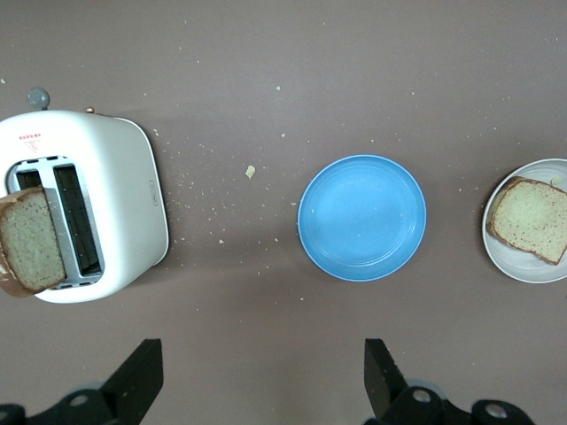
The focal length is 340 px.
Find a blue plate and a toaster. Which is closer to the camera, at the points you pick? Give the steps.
Blue plate: pixel (361, 216), depth ≈ 54.7 cm
Toaster: pixel (91, 161), depth ≈ 37.5 cm
Comparison: 37.5 < 54.7
Closer to the camera: toaster
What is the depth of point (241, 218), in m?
0.550
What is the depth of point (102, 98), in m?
0.515
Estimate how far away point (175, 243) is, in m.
0.556
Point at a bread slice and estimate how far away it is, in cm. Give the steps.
Position in the image: (32, 267)
Edges: (12, 194), (36, 293)
Size in pixels = √((36 - 12)² + (293 - 194)²) = 102 px
Actual size ≈ 10.4 cm
Depth = focal length · actual size / size in pixels = 340 · 10.4 / 102 = 34.7 cm
